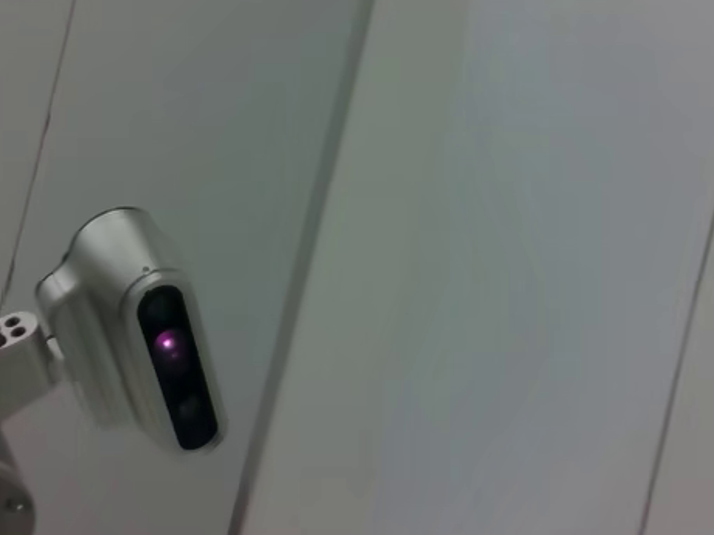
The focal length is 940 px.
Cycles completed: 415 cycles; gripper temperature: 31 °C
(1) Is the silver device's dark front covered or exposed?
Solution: Its dark front is exposed, with nothing covering it.
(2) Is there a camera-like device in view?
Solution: Yes, a silver camera-like device is on the left.
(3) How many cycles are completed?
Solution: 415 cycles
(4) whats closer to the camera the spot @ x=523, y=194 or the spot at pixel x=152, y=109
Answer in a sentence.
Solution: Of the spot @ x=523, y=194 and the spot at pixel x=152, y=109, the one in front from the camera's view is the spot @ x=523, y=194.
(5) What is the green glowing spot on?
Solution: The glowing spot is actually purple-pink, and it is on the dark front of the silver device.
